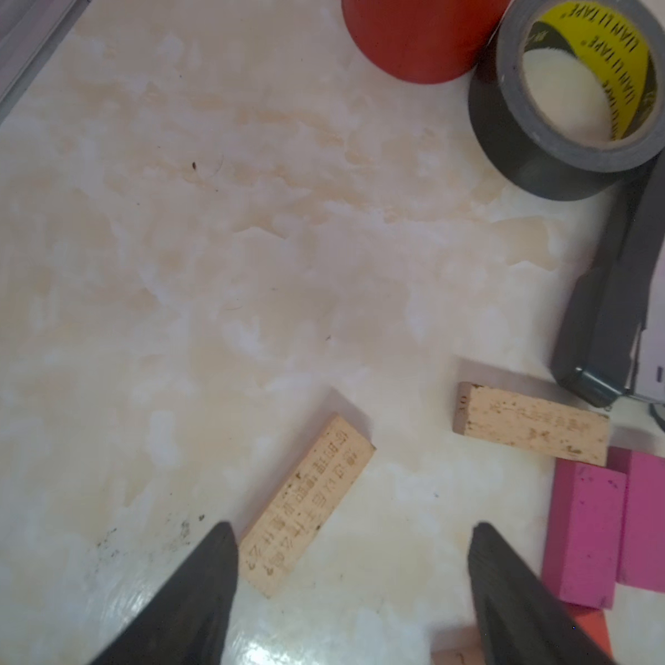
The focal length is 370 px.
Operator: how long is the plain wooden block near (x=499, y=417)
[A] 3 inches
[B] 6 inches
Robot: [A] 3 inches
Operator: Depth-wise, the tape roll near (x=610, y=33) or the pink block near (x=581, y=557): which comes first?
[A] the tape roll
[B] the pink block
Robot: [B] the pink block
